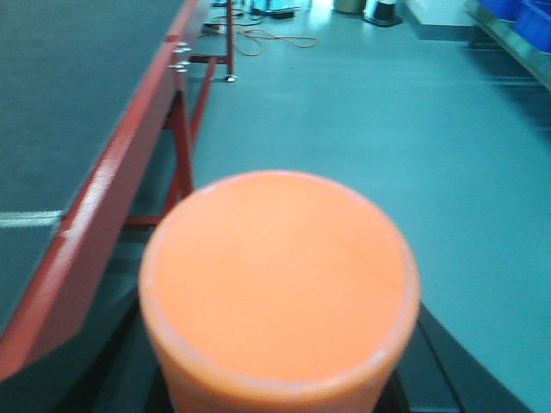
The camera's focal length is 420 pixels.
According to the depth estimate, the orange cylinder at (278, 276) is 78 millimetres from the camera.
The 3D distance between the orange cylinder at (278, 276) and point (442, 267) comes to 1581 millimetres.
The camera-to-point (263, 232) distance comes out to 85 millimetres.
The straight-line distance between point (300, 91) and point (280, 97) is 143 millimetres.
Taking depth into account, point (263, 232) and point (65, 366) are 42 millimetres apart.
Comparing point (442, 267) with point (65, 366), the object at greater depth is point (442, 267).
